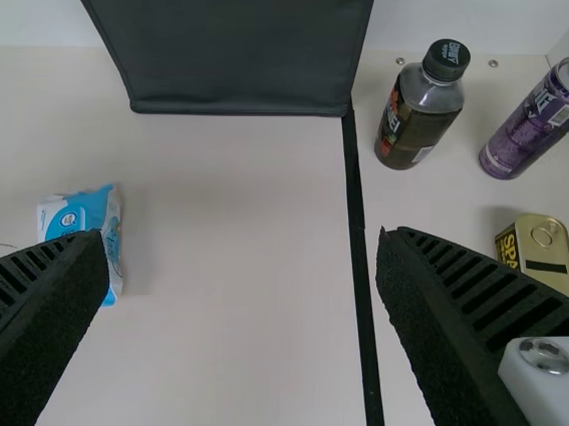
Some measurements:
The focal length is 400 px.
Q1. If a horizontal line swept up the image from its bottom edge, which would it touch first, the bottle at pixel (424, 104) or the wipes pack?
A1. the wipes pack

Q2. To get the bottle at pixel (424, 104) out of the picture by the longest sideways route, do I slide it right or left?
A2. left

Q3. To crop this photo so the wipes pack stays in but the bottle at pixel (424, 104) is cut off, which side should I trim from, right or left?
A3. right

